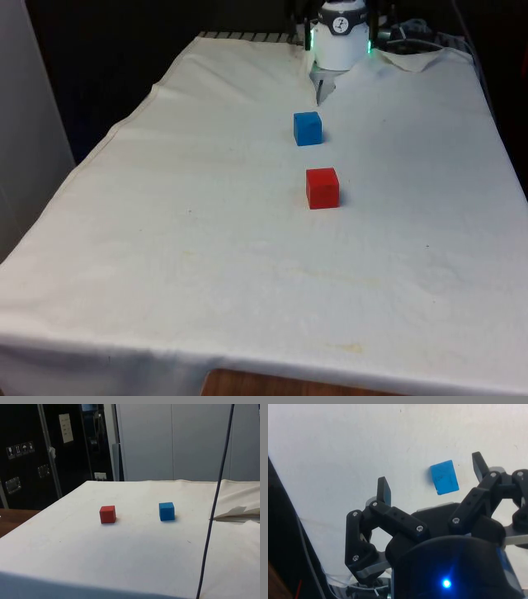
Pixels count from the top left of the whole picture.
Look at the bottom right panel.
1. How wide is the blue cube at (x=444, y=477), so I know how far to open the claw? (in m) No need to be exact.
0.05 m
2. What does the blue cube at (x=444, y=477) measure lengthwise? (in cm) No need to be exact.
7 cm
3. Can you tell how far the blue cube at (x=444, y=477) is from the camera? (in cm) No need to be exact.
53 cm
